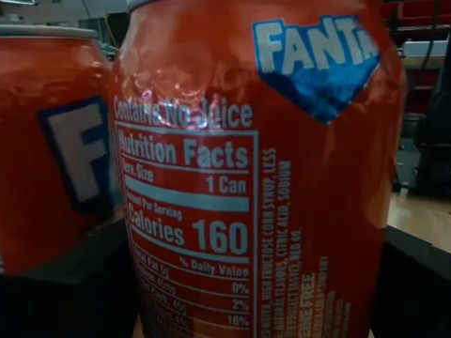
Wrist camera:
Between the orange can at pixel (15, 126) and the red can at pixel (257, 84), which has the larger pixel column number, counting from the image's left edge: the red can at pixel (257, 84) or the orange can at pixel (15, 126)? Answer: the red can
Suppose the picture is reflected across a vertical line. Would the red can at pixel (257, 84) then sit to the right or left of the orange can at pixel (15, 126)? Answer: left
